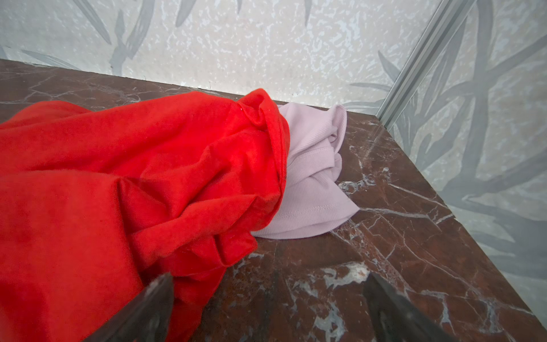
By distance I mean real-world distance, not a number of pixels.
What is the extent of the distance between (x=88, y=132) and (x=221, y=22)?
32.2 centimetres

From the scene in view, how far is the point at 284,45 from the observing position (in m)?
0.383

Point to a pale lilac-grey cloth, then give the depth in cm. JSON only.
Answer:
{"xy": [313, 177], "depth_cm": 22.0}

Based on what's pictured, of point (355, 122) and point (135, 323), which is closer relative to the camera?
point (135, 323)

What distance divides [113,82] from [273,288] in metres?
0.419

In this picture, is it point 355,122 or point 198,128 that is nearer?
point 198,128

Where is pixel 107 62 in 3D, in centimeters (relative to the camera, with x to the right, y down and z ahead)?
(-32.0, -20.7, 38.9)

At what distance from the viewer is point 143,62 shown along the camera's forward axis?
0.390 meters

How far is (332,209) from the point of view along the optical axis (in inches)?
8.29

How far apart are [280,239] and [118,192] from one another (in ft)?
0.480

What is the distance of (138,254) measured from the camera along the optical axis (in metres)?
0.097

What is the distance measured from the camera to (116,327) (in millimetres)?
63

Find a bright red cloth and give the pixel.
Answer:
[133, 177]

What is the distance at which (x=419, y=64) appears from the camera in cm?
38.7

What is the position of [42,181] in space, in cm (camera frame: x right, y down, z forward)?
(-11.4, 0.4, 9.8)

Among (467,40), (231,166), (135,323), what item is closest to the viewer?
(135,323)

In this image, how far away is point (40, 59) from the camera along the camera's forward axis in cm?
37.9

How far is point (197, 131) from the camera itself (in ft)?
0.558

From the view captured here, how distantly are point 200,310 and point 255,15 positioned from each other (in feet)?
1.371
